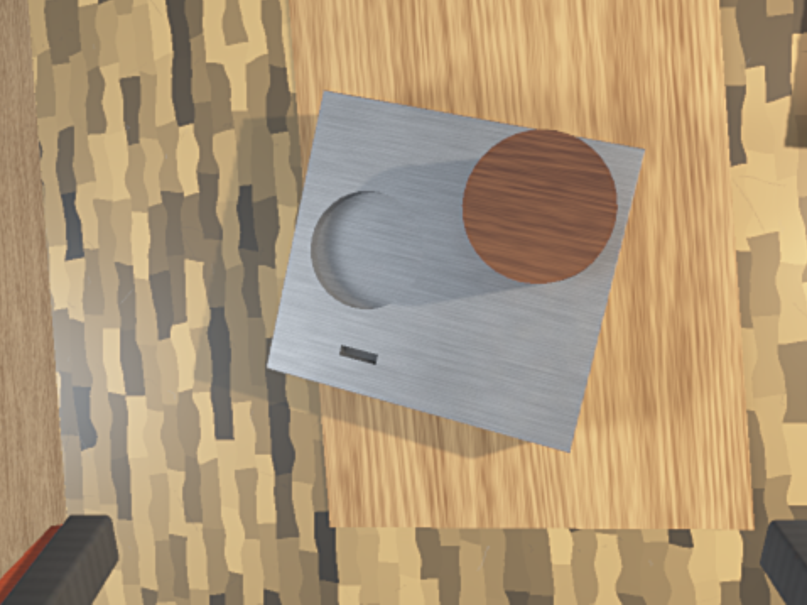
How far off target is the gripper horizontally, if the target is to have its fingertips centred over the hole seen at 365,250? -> 8.9 cm
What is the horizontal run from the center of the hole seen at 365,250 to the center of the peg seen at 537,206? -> 7.8 cm
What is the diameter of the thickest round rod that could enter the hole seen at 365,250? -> 5.1 cm
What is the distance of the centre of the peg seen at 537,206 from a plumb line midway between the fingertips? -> 6.7 cm
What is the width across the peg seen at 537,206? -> 5.3 cm
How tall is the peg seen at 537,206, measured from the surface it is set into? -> 4.4 cm
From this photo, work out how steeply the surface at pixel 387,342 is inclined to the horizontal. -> 0°
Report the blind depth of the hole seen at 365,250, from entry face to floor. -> 0.7 cm
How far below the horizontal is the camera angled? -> 75°
